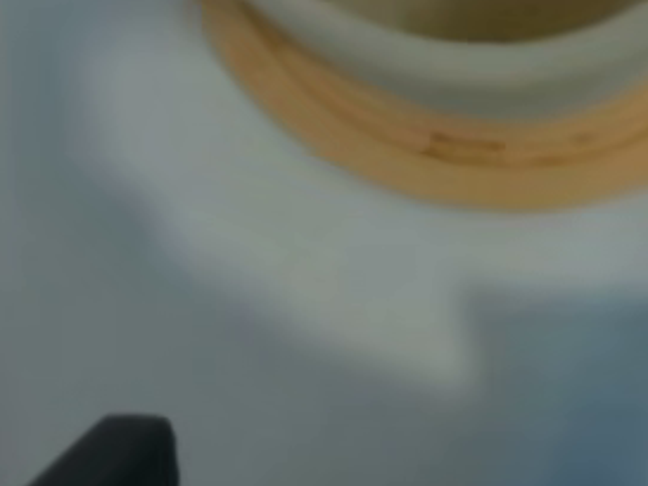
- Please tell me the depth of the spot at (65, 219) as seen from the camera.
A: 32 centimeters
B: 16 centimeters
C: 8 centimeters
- B
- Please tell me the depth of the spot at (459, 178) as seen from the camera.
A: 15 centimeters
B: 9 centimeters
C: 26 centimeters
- A
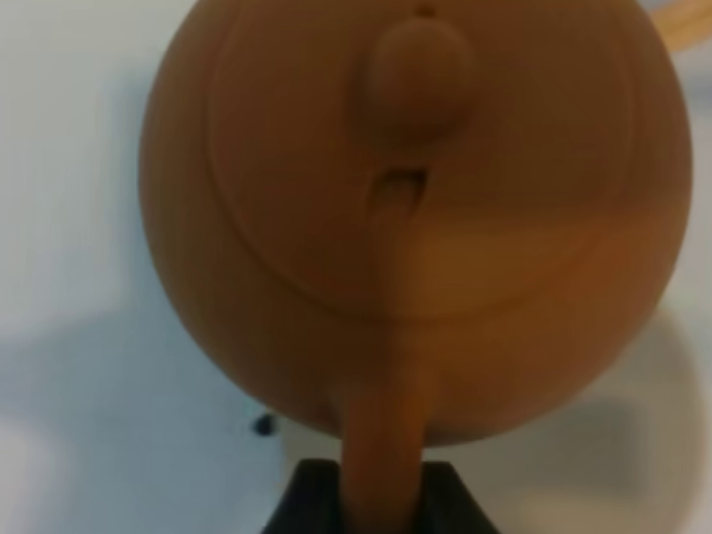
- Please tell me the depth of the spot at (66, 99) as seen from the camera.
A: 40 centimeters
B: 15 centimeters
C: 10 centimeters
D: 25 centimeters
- D
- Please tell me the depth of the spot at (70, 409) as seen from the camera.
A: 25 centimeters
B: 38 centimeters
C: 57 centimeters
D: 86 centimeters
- A
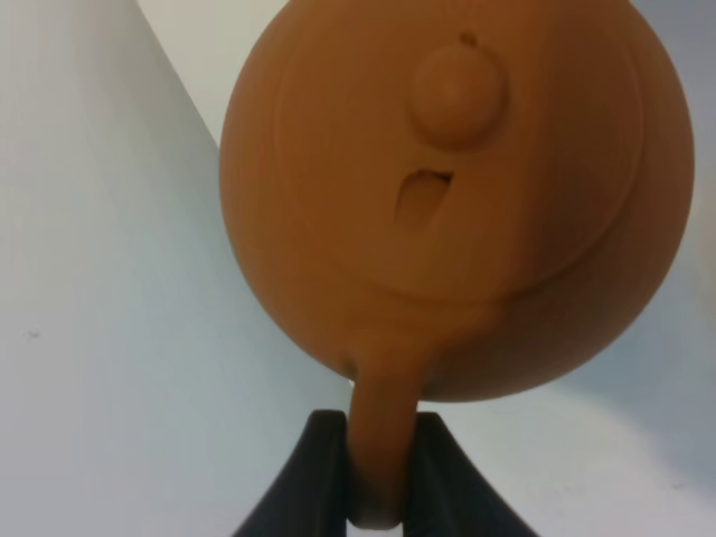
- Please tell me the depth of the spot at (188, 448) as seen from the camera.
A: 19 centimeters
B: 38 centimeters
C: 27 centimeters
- B
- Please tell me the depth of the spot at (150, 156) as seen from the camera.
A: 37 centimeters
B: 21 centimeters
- A
